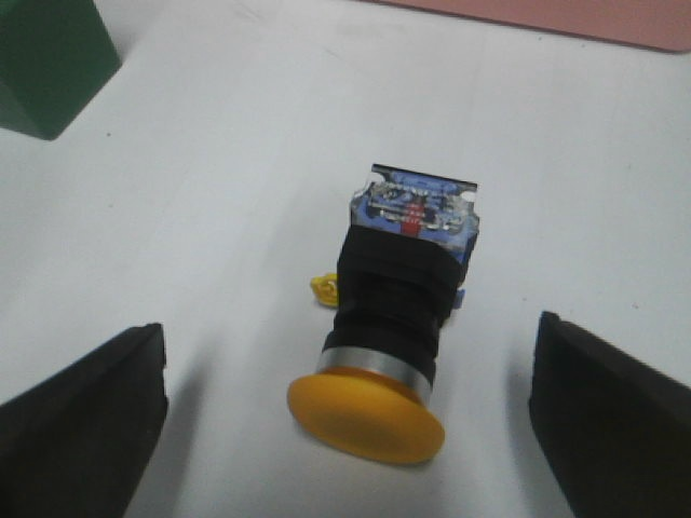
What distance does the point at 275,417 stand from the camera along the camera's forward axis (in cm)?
14.8

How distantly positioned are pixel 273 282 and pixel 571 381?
0.103 meters

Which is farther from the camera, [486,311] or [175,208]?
[175,208]

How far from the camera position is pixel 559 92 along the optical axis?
0.215m

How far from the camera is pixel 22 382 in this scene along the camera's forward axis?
0.509 ft

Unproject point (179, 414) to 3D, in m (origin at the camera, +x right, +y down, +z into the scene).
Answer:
(-0.046, 0.050, 0.149)

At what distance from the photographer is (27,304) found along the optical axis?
0.169 meters

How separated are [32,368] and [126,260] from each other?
0.136 feet

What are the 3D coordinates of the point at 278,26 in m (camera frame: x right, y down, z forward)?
(-0.032, -0.097, 0.246)

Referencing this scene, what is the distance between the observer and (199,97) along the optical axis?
8.70 inches

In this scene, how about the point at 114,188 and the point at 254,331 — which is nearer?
the point at 254,331

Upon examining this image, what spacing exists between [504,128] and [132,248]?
144 millimetres

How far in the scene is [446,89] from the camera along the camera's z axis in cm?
21.9

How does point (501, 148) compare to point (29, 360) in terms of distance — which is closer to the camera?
point (29, 360)

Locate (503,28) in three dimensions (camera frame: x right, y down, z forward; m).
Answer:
(0.070, -0.092, 0.238)

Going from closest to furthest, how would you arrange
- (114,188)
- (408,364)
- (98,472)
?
(98,472)
(408,364)
(114,188)

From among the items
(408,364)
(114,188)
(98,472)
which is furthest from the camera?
(114,188)

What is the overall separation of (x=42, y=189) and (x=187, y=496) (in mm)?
124

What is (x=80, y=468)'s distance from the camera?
0.238 ft

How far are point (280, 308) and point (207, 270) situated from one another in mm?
29

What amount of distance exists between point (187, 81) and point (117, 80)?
0.100 feet

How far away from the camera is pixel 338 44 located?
9.34 inches

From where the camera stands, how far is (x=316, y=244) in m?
0.179
